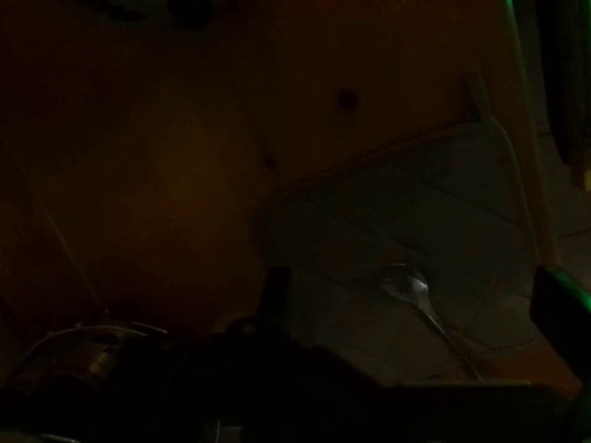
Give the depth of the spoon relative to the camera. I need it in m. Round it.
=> The spoon appears at a camera distance of 0.37m.
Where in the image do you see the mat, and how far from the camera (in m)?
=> 450,234, 0.36m
